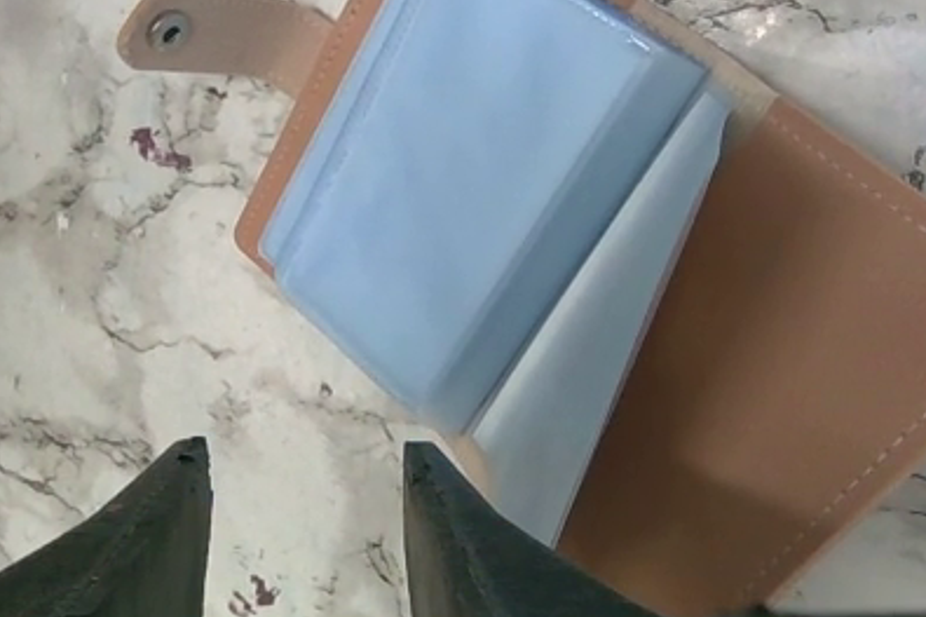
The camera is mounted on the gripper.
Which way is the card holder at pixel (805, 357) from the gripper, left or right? right
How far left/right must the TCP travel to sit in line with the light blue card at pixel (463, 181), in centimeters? right by 3.3 cm
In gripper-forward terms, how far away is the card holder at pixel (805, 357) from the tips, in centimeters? about 2.1 cm
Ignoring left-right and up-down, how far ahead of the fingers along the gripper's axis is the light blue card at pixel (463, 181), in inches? about 2.8 in
